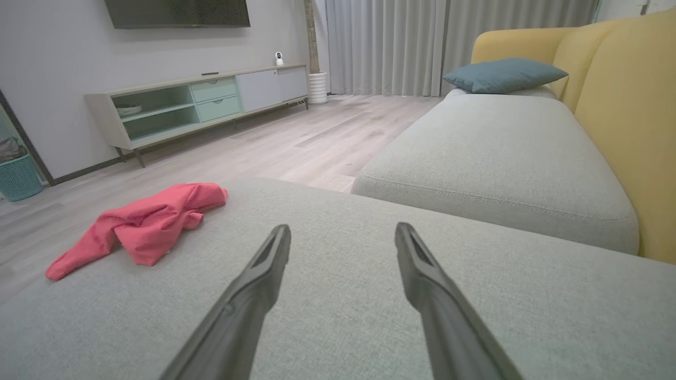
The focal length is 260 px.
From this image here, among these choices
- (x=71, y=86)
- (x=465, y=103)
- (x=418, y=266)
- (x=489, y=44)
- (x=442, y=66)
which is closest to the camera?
(x=418, y=266)

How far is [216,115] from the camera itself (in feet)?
7.164

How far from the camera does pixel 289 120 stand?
270.9 centimetres

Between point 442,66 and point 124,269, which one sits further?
point 442,66

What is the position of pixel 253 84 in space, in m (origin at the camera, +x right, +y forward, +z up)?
(-0.791, 2.399, 1.179)

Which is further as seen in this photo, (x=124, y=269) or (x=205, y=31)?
(x=205, y=31)

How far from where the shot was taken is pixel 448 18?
9.589 ft

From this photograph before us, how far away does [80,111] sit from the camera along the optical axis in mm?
1673

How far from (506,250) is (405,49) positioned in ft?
12.140

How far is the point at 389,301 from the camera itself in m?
0.250

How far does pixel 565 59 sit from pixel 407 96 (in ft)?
7.066

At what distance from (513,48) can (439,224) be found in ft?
8.385

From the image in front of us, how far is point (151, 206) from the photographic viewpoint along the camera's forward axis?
1.152 feet

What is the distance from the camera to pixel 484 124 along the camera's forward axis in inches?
31.16

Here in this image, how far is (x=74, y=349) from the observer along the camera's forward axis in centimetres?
24.7

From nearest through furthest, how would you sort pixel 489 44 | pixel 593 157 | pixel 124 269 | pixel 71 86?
pixel 124 269
pixel 593 157
pixel 71 86
pixel 489 44

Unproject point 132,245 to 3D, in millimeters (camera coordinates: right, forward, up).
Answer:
(-263, 326, -44)

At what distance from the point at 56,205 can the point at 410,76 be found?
3.671 metres

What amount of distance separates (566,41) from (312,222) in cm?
234.8

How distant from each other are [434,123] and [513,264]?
69.5cm

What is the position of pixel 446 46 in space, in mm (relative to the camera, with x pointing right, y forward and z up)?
(1293, 3060, 1981)

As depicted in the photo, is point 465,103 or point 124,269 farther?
point 465,103

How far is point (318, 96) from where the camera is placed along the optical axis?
3.325 metres
